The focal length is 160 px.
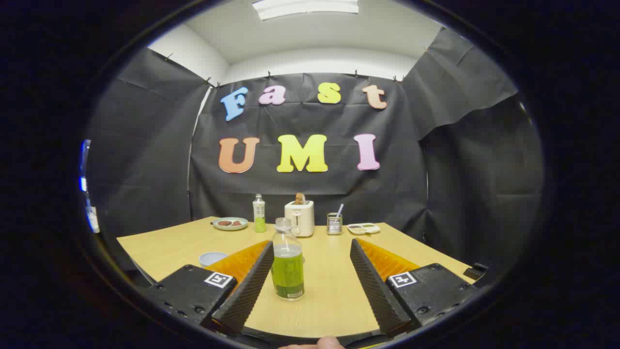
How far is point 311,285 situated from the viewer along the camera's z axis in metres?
0.28

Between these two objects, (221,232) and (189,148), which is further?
(189,148)

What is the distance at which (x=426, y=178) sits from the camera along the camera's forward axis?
2.717 ft

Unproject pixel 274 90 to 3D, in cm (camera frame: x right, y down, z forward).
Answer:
(-32.6, -81.7, 104.7)

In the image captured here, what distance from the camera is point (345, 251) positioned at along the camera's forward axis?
488mm

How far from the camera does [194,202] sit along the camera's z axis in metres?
0.94

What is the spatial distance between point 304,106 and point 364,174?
2.276ft

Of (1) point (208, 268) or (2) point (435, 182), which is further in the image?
(2) point (435, 182)

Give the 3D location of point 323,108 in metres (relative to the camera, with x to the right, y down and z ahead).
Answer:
(0.063, -0.565, 1.011)

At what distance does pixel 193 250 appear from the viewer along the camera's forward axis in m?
0.34

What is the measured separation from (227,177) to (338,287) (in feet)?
3.32

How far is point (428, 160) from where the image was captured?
0.81 m

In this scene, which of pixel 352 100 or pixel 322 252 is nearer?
pixel 322 252

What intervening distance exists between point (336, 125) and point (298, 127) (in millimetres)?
264

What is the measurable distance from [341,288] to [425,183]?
90.5 cm

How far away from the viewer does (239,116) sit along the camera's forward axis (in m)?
1.03

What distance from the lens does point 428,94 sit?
662 mm

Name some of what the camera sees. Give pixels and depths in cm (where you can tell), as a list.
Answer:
- white toaster [300,217]: 65.8 cm
- wooden table [329,300]
- small tray [363,229]: 69.0 cm
- clear bottle [287,271]
- pale blue cup [212,258]: 24.3 cm
- utensil [334,224]: 70.5 cm
